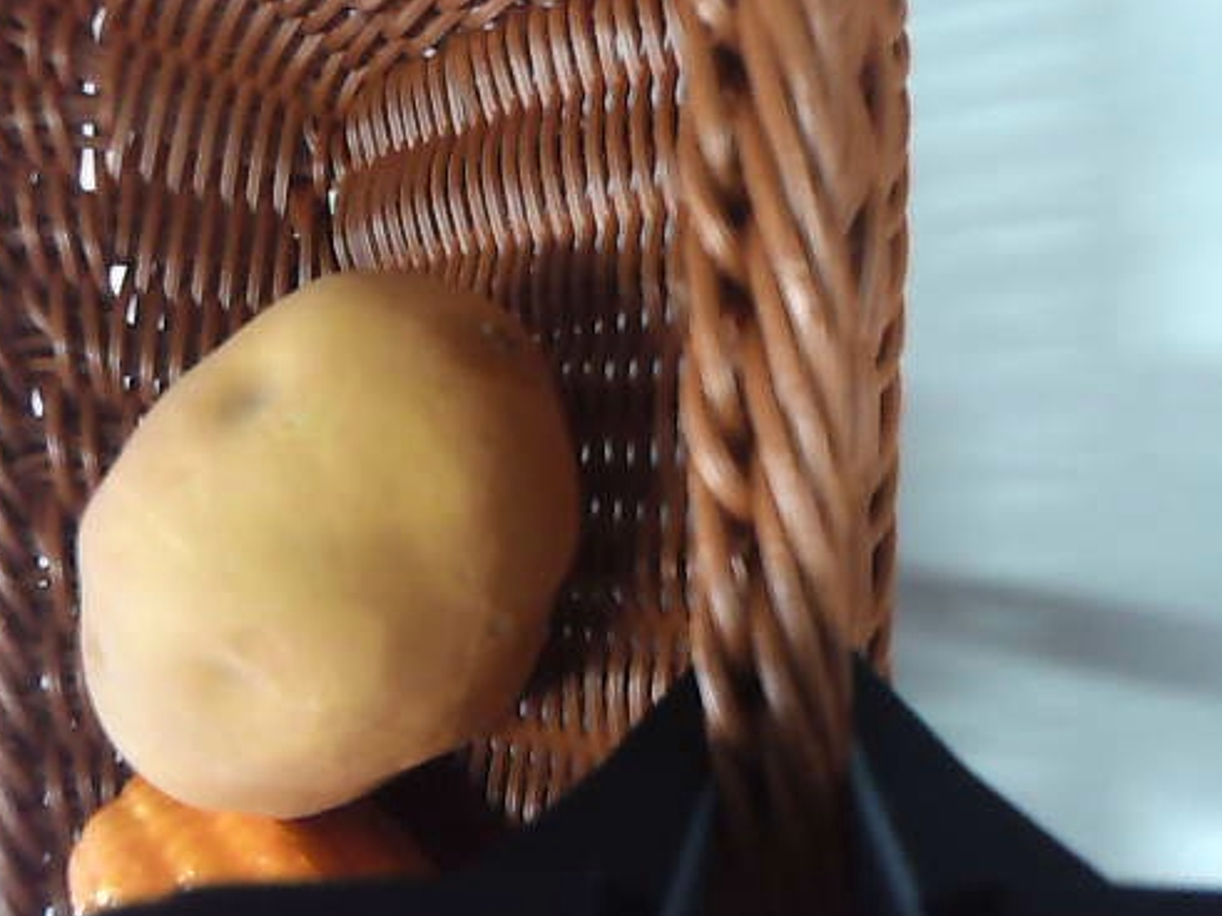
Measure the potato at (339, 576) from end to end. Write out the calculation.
Real size ≈ 7.3 cm
Edges: (222, 348), (432, 757)
Size in pixels = √((432 − 222)² + (757 − 348)²) = 460 px
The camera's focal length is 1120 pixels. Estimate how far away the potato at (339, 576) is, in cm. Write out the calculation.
Depth = focal length × real size / size in pixels = 1120 × 7.3 / 460 = 17.8 cm
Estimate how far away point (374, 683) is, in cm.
16.8
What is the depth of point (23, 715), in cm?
22.5
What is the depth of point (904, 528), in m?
0.213
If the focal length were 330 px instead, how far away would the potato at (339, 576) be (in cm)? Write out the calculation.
Depth = focal length × real size / size in pixels = 330 × 7.3 / 460 = 5.2 cm
